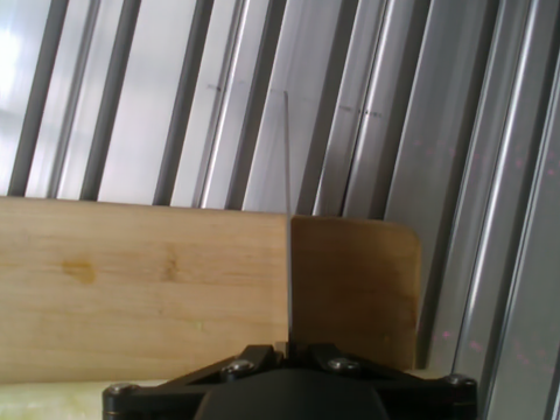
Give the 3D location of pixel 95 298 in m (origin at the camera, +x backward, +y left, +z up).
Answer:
(-0.281, 0.097, -0.046)

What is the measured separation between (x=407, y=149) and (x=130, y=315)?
175mm

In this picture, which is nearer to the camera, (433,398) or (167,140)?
(433,398)

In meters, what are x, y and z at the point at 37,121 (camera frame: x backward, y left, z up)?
(-0.298, 0.133, 0.049)

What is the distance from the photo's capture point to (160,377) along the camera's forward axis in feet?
0.923

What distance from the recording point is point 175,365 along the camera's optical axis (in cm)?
28.1

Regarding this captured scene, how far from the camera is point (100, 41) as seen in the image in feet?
0.976

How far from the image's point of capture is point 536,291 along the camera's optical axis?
0.289 m

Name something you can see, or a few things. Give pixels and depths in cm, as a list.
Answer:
- thin knife blade [287, 210]: 28.8 cm
- bamboo cutting board [100, 286]: 28.1 cm

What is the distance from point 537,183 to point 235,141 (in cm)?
17.0

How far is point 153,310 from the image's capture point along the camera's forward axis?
0.922 feet

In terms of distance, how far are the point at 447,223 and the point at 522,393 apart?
0.102 meters

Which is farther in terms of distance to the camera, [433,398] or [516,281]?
[516,281]

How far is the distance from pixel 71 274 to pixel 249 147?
0.115 m

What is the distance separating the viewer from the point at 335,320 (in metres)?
0.280

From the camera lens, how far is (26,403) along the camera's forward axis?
275 mm

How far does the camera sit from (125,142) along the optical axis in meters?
0.296
